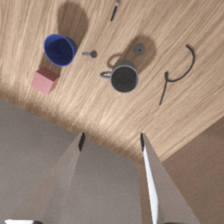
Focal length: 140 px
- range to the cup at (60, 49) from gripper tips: 423 mm.
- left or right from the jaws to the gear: Right.
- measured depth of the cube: 452 mm.
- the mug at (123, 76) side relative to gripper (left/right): Right.
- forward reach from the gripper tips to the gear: 354 mm.
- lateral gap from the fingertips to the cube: Left 244 mm.
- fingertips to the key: 387 mm.
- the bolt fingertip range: 392 mm.
